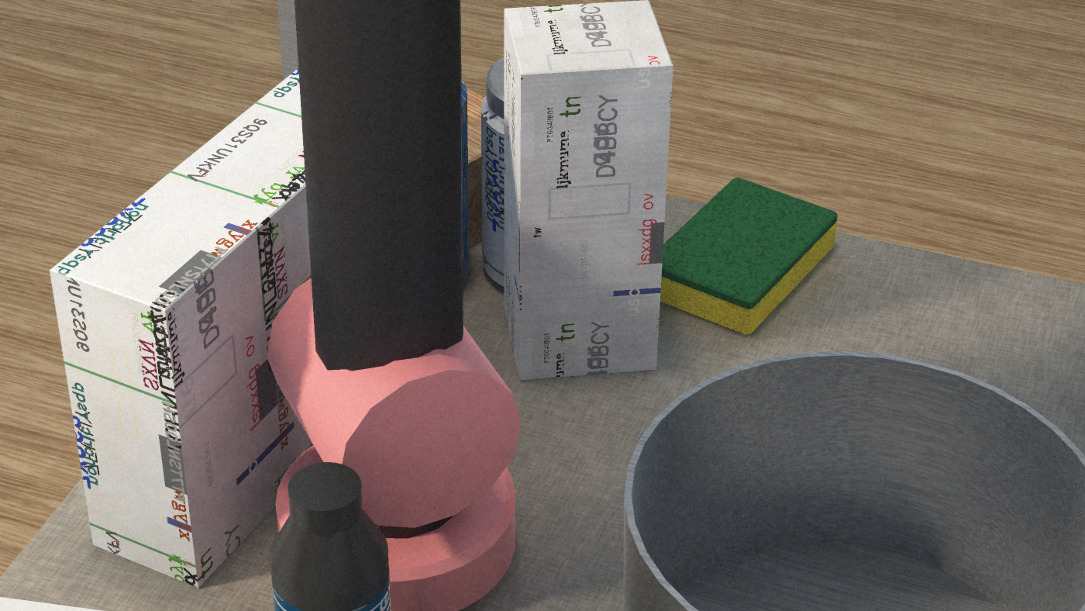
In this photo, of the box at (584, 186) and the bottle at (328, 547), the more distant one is the box.
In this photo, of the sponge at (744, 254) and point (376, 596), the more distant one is the sponge at (744, 254).
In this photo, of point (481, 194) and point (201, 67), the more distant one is point (201, 67).
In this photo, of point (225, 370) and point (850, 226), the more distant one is point (850, 226).
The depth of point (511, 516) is 98 cm.
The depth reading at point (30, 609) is 92 cm.
